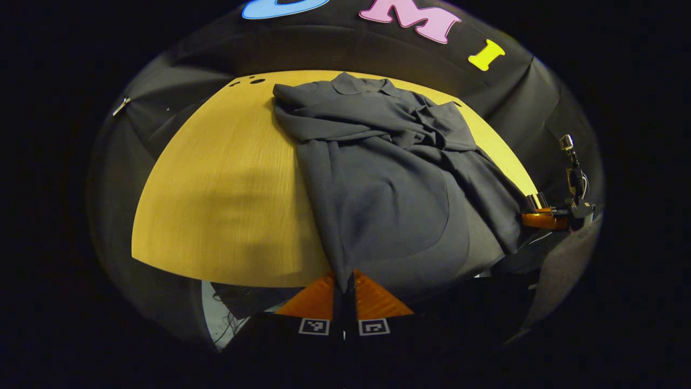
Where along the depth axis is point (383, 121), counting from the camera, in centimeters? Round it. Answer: 24cm
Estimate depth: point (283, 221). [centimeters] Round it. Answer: 18cm
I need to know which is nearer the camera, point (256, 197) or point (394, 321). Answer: point (394, 321)
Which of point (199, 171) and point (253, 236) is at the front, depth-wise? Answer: point (253, 236)
